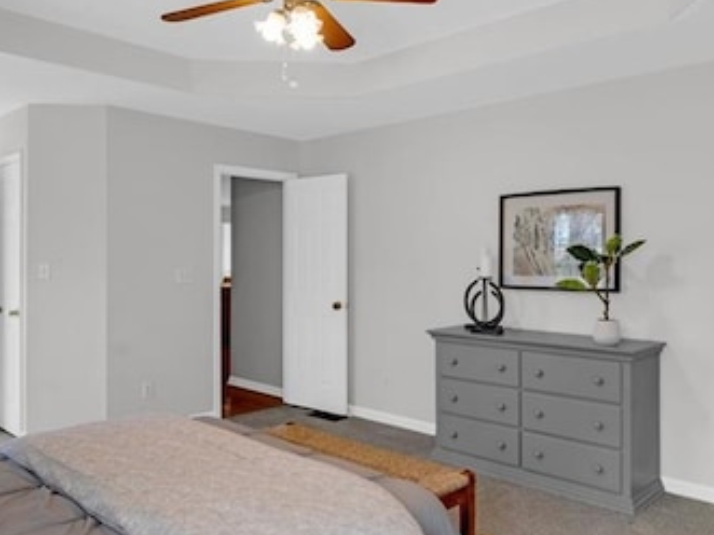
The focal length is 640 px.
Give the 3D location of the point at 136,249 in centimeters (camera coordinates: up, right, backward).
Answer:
(13, -159, -484)

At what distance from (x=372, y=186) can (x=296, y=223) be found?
33.7 inches

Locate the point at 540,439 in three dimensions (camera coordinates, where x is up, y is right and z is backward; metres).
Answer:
(-1.00, 1.07, -3.64)

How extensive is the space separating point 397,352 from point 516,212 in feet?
4.96

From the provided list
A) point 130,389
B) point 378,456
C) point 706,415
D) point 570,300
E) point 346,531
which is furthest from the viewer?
point 130,389

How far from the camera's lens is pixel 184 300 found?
510cm

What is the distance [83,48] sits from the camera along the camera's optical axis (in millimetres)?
3837

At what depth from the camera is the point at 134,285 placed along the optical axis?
4.83m

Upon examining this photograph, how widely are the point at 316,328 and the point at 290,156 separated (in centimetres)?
154

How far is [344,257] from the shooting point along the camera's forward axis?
17.6ft

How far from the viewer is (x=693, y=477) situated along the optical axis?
343 centimetres

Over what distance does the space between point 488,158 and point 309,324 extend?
218cm

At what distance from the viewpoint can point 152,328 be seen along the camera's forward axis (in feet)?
16.2

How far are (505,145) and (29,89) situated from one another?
3.10 m

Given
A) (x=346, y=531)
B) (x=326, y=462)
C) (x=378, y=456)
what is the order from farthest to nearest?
1. (x=378, y=456)
2. (x=326, y=462)
3. (x=346, y=531)

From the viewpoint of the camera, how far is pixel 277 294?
20.6ft

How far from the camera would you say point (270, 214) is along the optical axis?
248 inches

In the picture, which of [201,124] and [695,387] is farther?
[201,124]

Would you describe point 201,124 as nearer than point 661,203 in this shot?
No

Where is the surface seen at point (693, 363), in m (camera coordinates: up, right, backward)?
(-0.54, 1.89, -3.44)

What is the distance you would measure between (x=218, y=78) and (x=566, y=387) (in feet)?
9.68

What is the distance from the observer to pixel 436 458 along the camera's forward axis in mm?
4153

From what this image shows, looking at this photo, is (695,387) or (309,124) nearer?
(695,387)
